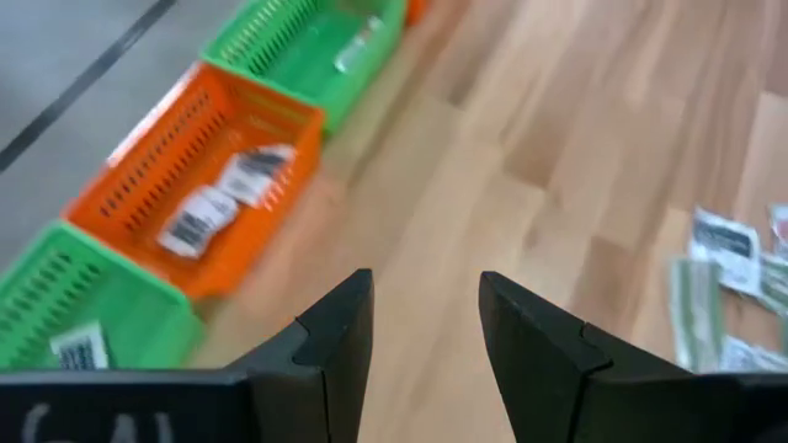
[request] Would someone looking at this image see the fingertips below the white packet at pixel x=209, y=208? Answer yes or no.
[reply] Yes.
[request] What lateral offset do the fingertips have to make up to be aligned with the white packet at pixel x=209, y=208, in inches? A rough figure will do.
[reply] Around 6 in to the left.
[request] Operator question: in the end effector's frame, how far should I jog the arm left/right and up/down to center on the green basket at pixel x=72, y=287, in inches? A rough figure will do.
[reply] Move 9 in to the left and 3 in down.
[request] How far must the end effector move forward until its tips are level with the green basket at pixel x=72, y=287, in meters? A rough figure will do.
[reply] Something like 0.14 m.
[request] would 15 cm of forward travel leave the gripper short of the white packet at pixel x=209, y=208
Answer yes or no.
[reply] yes
